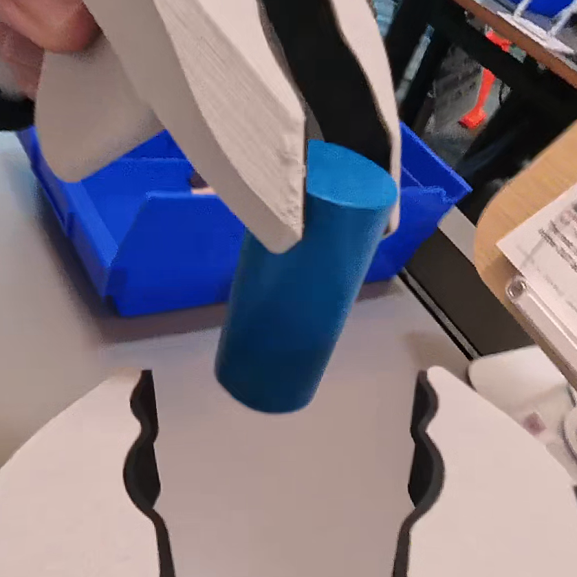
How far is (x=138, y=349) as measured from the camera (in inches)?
14.23

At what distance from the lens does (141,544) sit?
0.238 ft

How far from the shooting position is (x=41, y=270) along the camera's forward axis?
0.387 meters

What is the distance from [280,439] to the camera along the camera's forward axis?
34.2 centimetres

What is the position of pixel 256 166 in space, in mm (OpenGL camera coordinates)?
(-6, 19, -102)

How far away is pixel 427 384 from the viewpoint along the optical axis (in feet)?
0.382

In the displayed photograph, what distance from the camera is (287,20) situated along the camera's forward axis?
0.471 feet

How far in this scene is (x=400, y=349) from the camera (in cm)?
45.5

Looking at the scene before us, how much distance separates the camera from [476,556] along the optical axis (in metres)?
0.071

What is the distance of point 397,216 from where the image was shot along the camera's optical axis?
5.32 inches
